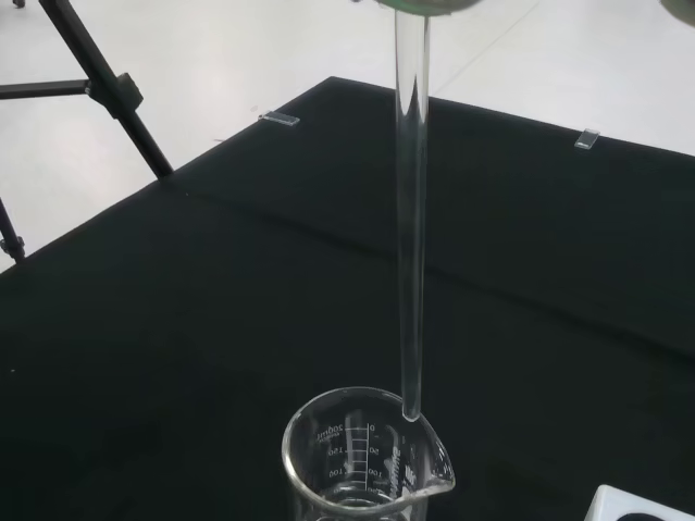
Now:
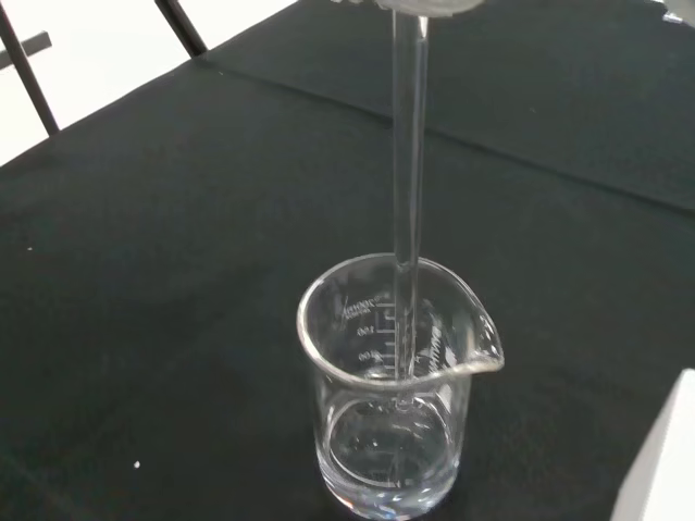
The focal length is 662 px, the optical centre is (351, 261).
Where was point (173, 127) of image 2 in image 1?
[144, 247]
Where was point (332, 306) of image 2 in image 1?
[309, 433]
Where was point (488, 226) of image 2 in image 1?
[435, 341]
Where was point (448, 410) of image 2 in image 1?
[408, 520]
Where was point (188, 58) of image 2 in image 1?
[155, 178]
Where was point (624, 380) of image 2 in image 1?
[556, 483]
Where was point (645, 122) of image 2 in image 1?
[564, 242]
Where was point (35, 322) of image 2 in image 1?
[20, 445]
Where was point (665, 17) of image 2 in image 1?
[576, 144]
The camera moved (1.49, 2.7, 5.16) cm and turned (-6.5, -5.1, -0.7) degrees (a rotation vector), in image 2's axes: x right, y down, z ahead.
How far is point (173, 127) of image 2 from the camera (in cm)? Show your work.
In image 1: (144, 247)
Lens distortion: small
With the camera's turn undone = (144, 247) rotated by (6.5, 5.1, 0.7) degrees = (206, 170)
Shift in y = 170 - 127 = 43 px
Pixels from centre = 170 - 261 = -91 px
Depth = (focal length * move down - pixels from centre * move ahead) / shift = (662 * 2.7 - (-91) * 5.16) / 43 = (1787.4 - (-469.56)) / 43 = 2256.96 / 43 = 52.5 cm
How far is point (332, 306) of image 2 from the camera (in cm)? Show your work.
In image 1: (309, 433)
Lens distortion: small
With the camera's turn undone = (309, 433) rotated by (6.5, 5.1, 0.7) degrees = (367, 354)
Shift in y = 354 - 306 = 48 px
Pixels from centre = 354 - 261 = 93 px
Depth = (focal length * move down - pixels from centre * move ahead) / shift = (662 * 2.7 - 93 * 5.16) / 48 = (1787.4 - 479.88) / 48 = 1307.52 / 48 = 27.2 cm
